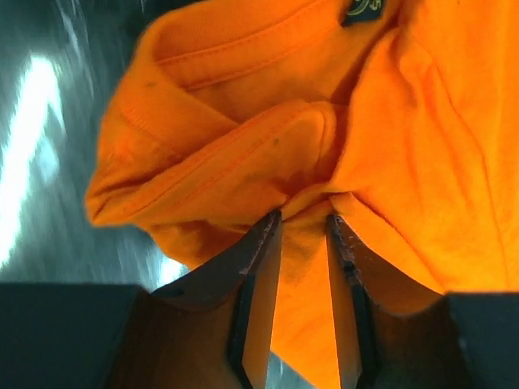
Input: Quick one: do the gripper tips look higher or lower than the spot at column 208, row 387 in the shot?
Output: Higher.
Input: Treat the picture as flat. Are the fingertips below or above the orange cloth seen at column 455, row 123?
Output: Below.
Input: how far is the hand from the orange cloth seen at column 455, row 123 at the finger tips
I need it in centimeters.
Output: 7.3 centimetres.
